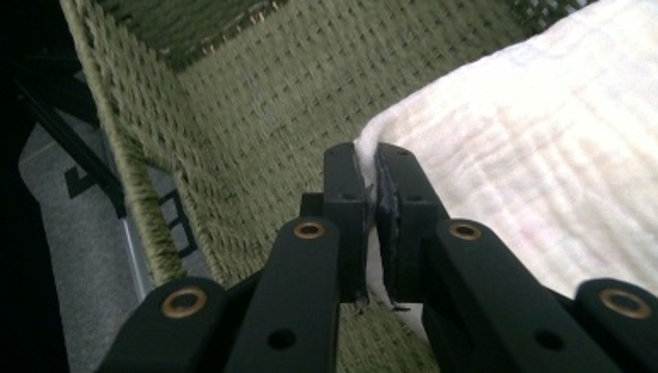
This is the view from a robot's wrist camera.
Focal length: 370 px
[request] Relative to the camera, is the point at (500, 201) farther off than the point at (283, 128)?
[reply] No.
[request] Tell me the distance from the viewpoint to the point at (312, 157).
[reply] Looks like 27.7 centimetres.
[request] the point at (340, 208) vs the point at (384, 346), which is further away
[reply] The point at (384, 346) is further away.
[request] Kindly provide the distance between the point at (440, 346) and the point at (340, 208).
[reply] Roughly 3.6 centimetres in a straight line.
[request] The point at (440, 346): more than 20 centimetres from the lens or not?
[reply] No.
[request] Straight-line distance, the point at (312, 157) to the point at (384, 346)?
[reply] approx 13.8 centimetres
